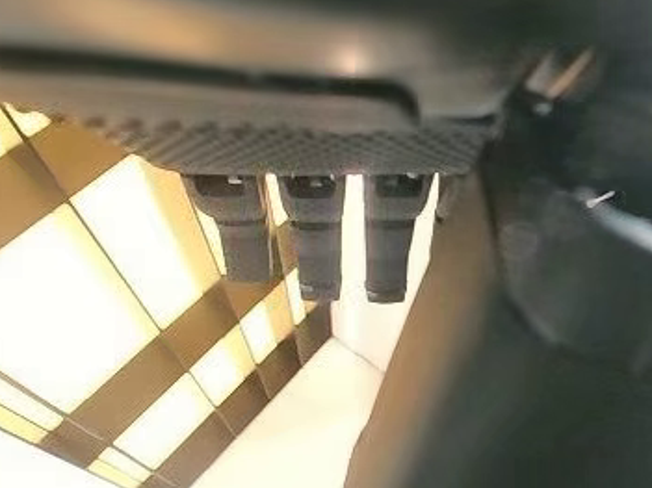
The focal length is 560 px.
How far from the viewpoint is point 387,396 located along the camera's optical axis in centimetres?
6.6

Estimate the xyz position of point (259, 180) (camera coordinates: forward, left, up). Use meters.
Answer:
(0.117, 0.013, 0.012)

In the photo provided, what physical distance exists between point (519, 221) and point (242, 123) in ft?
0.114

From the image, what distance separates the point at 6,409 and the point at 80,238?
331mm

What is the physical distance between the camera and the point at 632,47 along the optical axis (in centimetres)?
5.1

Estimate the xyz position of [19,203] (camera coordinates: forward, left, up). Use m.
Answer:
(0.807, 0.397, 0.047)

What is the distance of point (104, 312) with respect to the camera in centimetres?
103.9

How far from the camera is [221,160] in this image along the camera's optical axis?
0.267ft

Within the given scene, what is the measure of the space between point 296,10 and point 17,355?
1.036 m

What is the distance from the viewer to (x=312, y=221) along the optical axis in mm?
138

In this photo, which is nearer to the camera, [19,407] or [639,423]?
[639,423]

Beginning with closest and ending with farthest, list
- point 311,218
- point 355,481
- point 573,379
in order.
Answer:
point 573,379
point 355,481
point 311,218

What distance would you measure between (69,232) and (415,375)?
0.917 meters

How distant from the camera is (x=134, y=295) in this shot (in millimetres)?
1072

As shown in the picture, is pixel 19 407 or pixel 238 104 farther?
pixel 19 407

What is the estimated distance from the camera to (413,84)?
0.056 m

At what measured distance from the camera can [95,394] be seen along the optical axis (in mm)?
1140

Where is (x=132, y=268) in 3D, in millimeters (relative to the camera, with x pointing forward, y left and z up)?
(1037, 334, -48)

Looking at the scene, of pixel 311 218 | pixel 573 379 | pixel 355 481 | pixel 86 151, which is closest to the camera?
pixel 573 379

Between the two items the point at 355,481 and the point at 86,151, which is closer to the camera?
the point at 355,481

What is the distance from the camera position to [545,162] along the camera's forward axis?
5.2 cm

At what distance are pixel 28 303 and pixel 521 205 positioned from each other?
978 mm

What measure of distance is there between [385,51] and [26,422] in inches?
45.92
